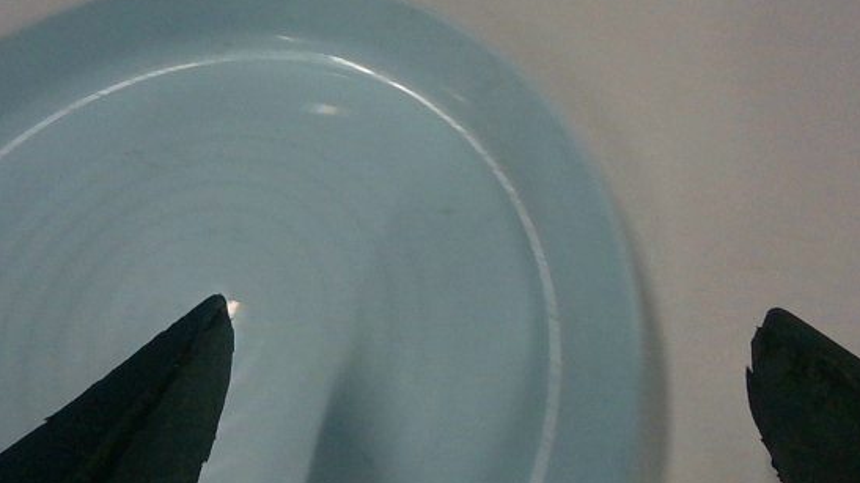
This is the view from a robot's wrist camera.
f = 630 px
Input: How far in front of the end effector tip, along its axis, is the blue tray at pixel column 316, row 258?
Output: about 4.1cm
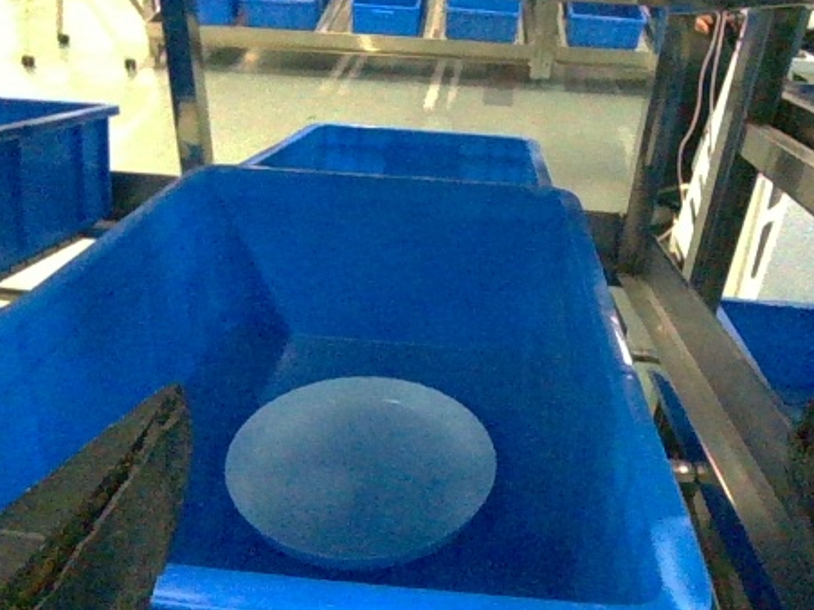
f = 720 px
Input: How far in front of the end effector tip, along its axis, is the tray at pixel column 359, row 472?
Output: about 29.1cm
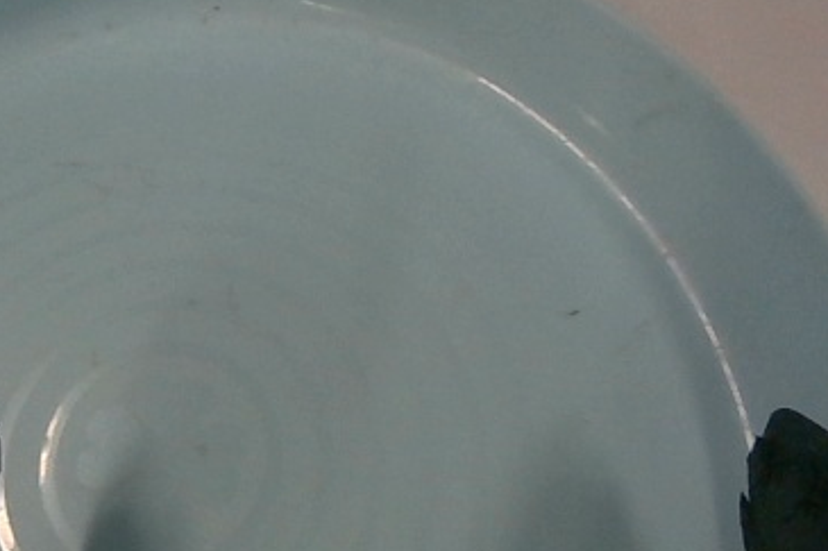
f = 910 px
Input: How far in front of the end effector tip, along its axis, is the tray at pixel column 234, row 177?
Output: about 5.4cm
